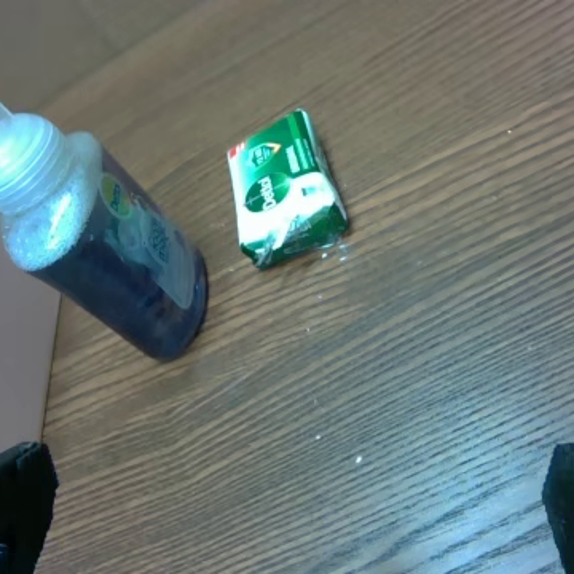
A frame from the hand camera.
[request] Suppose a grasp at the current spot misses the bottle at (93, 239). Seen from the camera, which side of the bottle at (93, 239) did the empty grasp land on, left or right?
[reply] right
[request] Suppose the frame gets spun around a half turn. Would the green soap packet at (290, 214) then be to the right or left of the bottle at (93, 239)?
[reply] left
